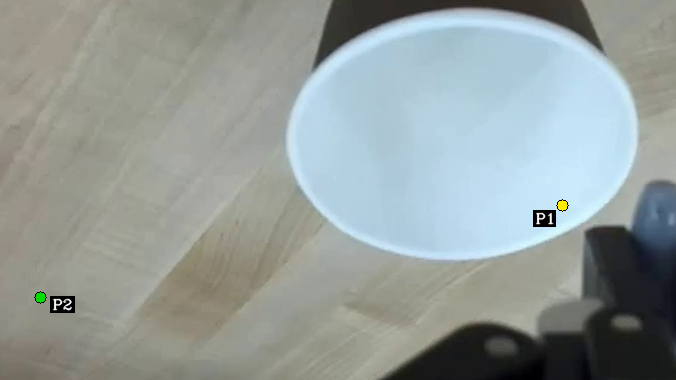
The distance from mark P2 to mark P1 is 31.2 cm.
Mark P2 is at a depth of 47.4 cm.
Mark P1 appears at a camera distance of 24.4 cm.
